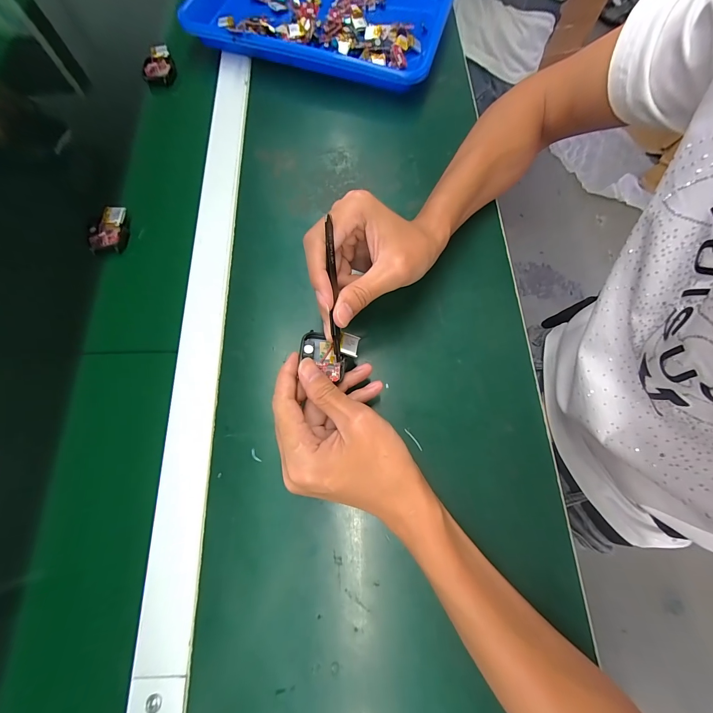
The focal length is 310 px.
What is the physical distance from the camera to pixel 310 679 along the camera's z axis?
223 millimetres

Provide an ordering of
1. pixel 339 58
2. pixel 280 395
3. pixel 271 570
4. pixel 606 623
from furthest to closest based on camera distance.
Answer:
pixel 606 623, pixel 339 58, pixel 271 570, pixel 280 395

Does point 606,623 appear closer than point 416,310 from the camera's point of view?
No

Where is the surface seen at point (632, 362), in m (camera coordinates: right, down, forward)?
(0.257, 0.006, 0.288)

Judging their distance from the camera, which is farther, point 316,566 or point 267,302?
point 267,302

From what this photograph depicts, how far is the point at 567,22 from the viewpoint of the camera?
980 mm

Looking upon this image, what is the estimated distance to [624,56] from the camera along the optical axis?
237 mm

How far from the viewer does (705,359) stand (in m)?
0.188

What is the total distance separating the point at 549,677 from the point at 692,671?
1047 millimetres

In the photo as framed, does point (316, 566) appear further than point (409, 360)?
No

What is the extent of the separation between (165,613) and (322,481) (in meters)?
0.172

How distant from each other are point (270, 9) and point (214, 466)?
0.615 metres

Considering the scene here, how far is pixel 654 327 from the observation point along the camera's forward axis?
0.814 ft

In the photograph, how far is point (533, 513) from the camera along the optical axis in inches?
10.40

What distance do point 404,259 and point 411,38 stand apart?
1.303ft

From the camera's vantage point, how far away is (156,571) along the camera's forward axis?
0.250 meters

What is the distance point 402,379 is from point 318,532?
148 millimetres

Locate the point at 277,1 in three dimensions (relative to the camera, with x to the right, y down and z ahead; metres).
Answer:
(-0.112, -0.502, 0.439)

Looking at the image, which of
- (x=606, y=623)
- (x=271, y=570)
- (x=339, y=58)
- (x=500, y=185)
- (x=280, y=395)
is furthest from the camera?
(x=606, y=623)

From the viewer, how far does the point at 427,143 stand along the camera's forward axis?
15.45 inches

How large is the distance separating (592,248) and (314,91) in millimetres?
1211

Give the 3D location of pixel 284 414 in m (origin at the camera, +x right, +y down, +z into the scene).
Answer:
(-0.049, 0.039, 0.211)

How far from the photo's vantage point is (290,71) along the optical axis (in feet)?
1.364
